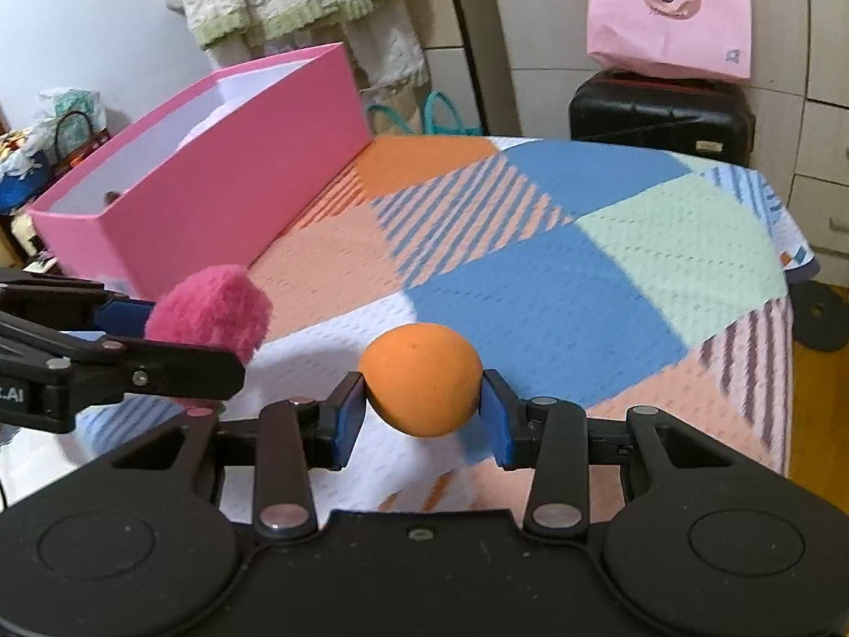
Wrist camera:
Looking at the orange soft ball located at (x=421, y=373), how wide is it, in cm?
about 3.3 cm
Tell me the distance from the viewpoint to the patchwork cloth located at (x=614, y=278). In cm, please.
about 23.5 cm
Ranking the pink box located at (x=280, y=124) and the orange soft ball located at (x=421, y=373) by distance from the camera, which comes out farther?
the pink box
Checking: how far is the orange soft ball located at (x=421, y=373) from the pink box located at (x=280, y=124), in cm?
about 27.8 cm
